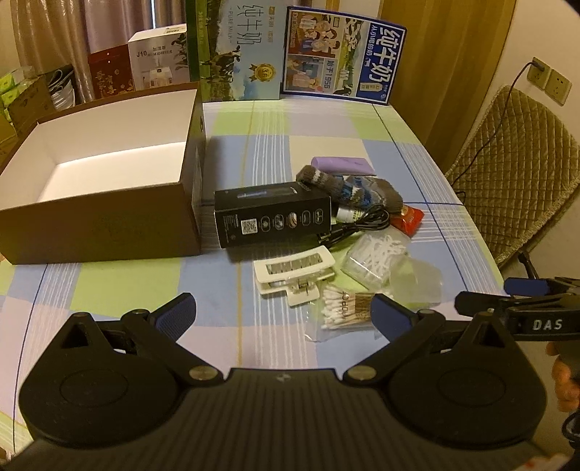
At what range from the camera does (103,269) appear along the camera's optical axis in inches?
11.13

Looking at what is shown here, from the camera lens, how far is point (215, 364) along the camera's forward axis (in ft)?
0.764

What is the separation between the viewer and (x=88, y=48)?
37.27 inches

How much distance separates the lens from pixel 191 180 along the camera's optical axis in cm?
27.3

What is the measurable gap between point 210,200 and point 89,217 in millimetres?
176

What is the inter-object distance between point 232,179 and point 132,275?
7.96 inches

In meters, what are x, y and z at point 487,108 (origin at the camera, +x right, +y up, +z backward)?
(0.736, 0.437, -0.697)

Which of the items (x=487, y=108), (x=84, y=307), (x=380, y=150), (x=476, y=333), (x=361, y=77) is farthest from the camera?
(x=487, y=108)

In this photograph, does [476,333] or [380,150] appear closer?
[476,333]

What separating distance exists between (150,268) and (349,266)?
0.770ft

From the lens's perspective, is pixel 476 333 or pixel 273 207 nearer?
pixel 476 333

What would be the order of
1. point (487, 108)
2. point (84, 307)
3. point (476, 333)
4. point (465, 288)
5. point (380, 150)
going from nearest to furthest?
point (476, 333), point (84, 307), point (465, 288), point (380, 150), point (487, 108)

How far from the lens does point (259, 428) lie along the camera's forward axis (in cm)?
4.3

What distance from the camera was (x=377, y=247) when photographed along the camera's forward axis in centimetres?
30.7

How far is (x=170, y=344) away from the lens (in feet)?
0.231

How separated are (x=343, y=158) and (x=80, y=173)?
469 mm

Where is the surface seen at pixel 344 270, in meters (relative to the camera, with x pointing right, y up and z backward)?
(0.071, -0.047, -0.308)

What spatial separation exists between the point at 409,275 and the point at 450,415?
0.271 metres

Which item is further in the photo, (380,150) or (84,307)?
(380,150)

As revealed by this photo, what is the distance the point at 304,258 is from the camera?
0.289m

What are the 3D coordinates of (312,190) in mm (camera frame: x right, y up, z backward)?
(33, 46, -311)

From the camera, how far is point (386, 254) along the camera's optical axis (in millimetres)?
303

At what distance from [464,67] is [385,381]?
96.9 centimetres
